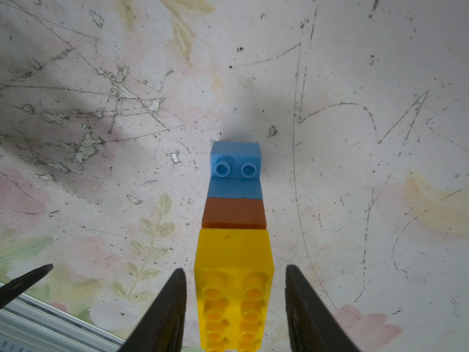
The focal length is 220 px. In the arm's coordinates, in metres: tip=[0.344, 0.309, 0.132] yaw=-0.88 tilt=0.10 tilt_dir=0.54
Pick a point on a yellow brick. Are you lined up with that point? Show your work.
Yellow brick: at (234, 254)
Going straight down, the gripper lands at: (234, 281)
Offset right in the image ≈ 0.000 m
Offset up in the image ≈ 0.011 m
Image right, in the arm's axes = (cos(yaw), sin(yaw)) = (cos(-0.88), sin(-0.88)) = (0.637, -0.771)
Image up, in the arm's axes = (-sin(yaw), cos(yaw)) = (0.771, 0.637)
Move = offset right * image right + offset up * image up = 0.000 * (0.637, -0.771) + 0.011 * (0.771, 0.637) = (0.008, 0.007) m
New position = tip + move = (0.344, 0.309) + (0.008, 0.007) = (0.352, 0.316) m
Distance to move = sqrt(0.008^2 + 0.007^2) = 0.011 m
Lined up (within 0.02 m)? 0.011 < 0.02, so yes
